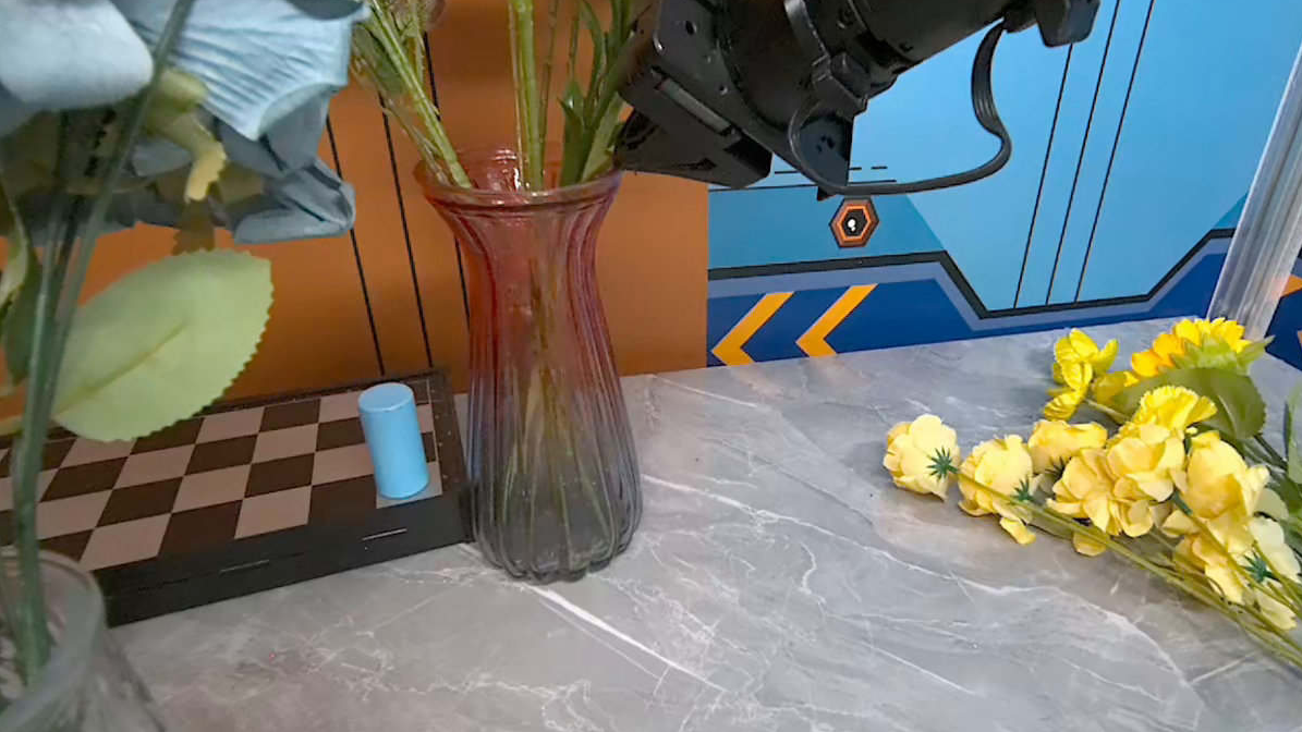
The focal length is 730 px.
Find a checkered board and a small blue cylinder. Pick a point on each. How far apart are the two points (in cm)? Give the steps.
Checkered board: at (215, 510), depth ≈ 41.7 cm
Small blue cylinder: at (389, 415), depth ≈ 40.7 cm
Offset across the image ≈ 11.6 cm
Depth offset = 41.7 − 40.7 = 1.0 cm
Straight-line distance = √(offset across the image² + depth offset²) = √(11.6² + 1.0²) = 11.6 cm
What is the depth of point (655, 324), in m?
0.64
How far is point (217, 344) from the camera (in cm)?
16.8
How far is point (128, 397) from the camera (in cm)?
16.2
